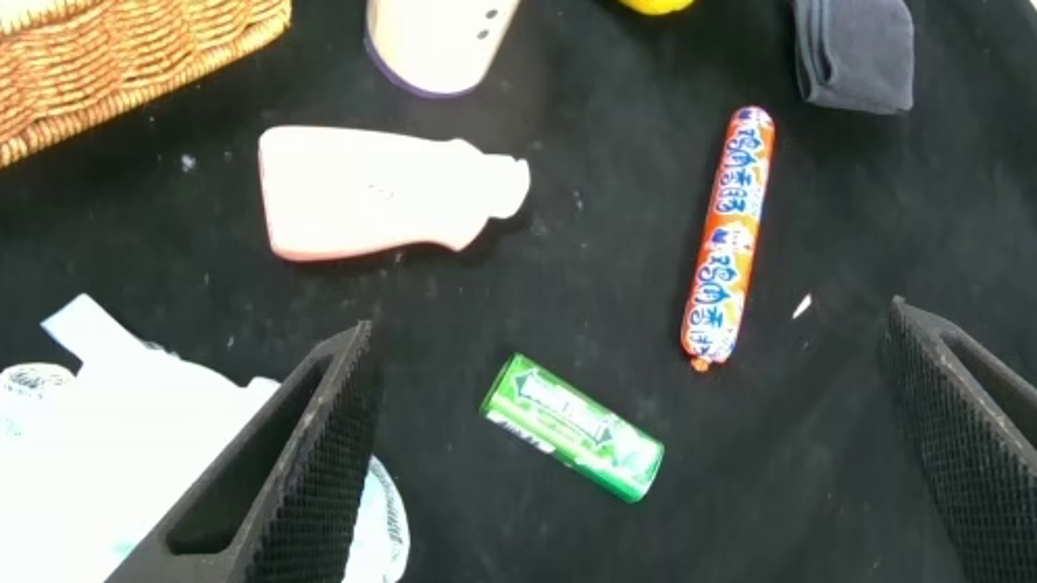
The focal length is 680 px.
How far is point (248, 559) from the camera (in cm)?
7.0
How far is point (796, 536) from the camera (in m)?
0.340
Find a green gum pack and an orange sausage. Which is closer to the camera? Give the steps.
Green gum pack: at (573, 425), depth ≈ 29.0 cm
Orange sausage: at (727, 234), depth ≈ 35.2 cm
Depths: 29.0 < 35.2
Closer: green gum pack
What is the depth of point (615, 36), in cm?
39.3
